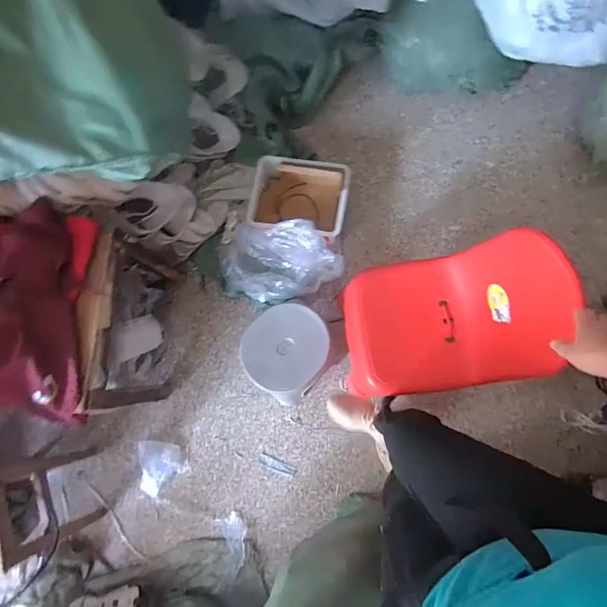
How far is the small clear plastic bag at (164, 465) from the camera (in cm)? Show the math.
Edge pixels: (155, 440), (155, 497)
Physical size ~ 18.7 cm
Size in the image = 497 - 440 = 57 px
Focal length ~ 380 px
Distance from the camera = focal length * physical size / size in the image = 380 * 18.7 / 57 = 124.7 cm
